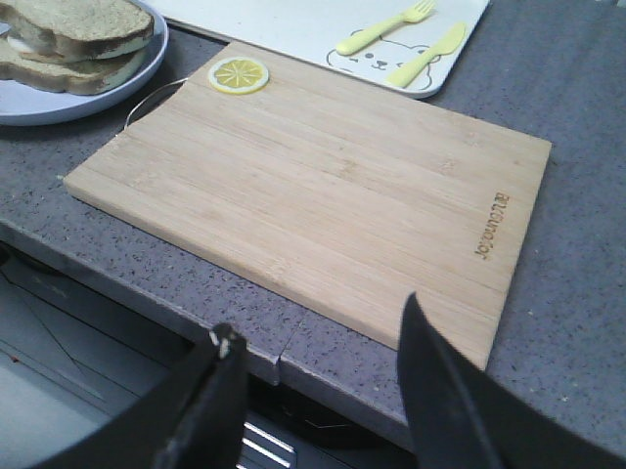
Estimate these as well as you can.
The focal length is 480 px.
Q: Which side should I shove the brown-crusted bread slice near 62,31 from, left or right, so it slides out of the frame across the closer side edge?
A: right
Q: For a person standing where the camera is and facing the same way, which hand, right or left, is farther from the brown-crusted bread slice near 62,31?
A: right
